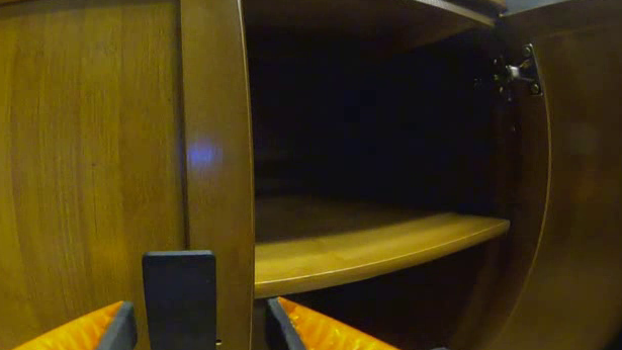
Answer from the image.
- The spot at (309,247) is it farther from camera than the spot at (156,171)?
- Yes
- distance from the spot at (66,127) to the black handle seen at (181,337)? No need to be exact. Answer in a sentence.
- The distance of the spot at (66,127) from the black handle seen at (181,337) is about 5 inches.
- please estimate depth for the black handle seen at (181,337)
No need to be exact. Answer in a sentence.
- The black handle seen at (181,337) appears at a camera distance of 5 inches.
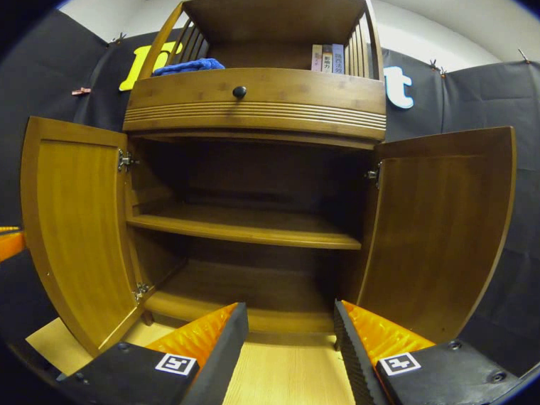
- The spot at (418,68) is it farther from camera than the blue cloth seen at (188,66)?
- Yes
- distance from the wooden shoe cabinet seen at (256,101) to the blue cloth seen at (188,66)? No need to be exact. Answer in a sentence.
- The distance of the wooden shoe cabinet seen at (256,101) from the blue cloth seen at (188,66) is about 9 inches.
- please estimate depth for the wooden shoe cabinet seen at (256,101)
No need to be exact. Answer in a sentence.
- The wooden shoe cabinet seen at (256,101) appears at a camera distance of 15 inches.
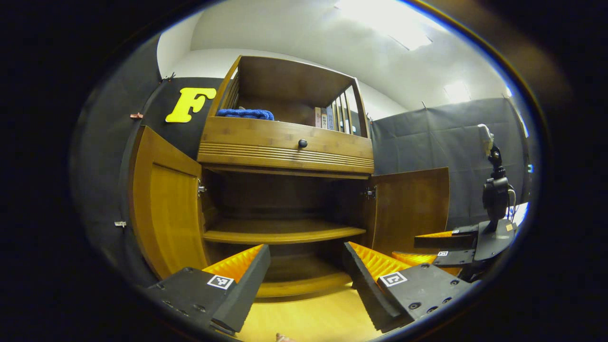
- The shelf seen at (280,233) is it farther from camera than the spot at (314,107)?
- No
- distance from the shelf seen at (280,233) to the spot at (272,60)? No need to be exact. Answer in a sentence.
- The distance of the shelf seen at (280,233) from the spot at (272,60) is about 33 inches.
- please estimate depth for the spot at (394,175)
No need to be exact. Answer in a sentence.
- The spot at (394,175) appears at a camera distance of 16 inches.
